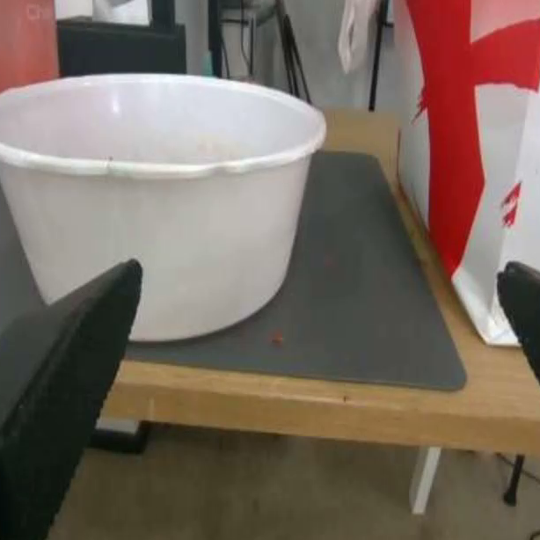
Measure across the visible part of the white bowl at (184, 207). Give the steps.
Actual size ≈ 17.2 cm
Endpoints: (10, 207), (299, 207)
Apparent size = 299 - 10 = 289 px
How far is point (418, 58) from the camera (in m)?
0.341
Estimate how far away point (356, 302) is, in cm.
33.2
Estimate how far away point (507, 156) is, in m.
0.266
